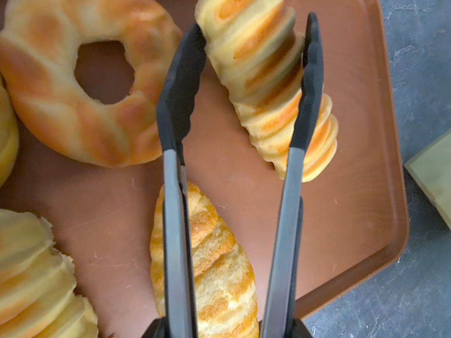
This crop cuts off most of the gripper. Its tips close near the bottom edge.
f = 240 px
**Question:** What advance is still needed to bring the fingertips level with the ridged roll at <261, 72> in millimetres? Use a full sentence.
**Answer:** The ridged roll at <261, 72> lies ahead of the gripper tips, along the gripper axis, by 104 millimetres.

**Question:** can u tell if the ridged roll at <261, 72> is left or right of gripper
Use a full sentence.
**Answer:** In this image, the ridged roll at <261, 72> sits on the gripper's right.

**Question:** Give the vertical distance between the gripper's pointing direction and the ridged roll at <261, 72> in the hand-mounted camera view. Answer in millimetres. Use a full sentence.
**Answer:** In the end effector frame, the vertical misalignment between the approach axis and the ridged roll at <261, 72> is 84 millimetres up.

